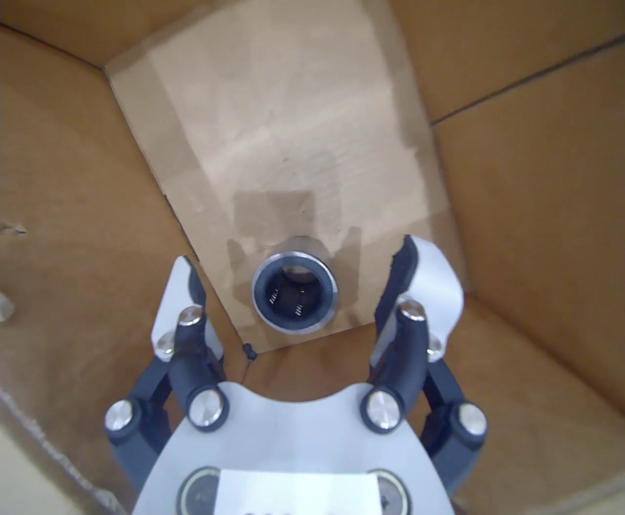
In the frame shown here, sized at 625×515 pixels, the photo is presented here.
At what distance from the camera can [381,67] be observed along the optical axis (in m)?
0.161

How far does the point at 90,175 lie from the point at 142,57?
103 mm

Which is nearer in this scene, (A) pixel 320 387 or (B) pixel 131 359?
(B) pixel 131 359

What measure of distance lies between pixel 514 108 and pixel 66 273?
0.220m

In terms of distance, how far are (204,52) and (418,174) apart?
185 mm

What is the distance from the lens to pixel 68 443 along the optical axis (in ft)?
0.261

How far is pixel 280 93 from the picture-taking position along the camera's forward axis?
6.66 inches

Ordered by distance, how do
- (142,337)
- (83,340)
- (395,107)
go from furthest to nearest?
1. (395,107)
2. (142,337)
3. (83,340)

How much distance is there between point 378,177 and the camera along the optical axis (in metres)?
0.183

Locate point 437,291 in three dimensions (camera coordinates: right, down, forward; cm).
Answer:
(4.8, 1.6, 8.1)

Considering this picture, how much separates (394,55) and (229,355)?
0.897ft

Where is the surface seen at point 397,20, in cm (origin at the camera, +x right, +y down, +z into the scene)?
(6.4, -15.6, 14.8)

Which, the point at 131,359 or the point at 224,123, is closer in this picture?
the point at 131,359

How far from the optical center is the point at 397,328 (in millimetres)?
77

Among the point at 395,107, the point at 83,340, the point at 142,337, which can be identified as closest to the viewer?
the point at 83,340

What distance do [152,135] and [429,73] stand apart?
0.683 feet

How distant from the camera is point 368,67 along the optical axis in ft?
0.529

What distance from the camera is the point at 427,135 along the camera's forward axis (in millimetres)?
173

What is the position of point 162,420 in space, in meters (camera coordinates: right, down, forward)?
(-0.049, 0.060, 0.076)

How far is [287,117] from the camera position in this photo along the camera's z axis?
17.4cm

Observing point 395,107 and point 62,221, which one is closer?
point 62,221

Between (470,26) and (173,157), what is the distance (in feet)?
0.680

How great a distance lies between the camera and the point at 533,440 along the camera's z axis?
92 mm
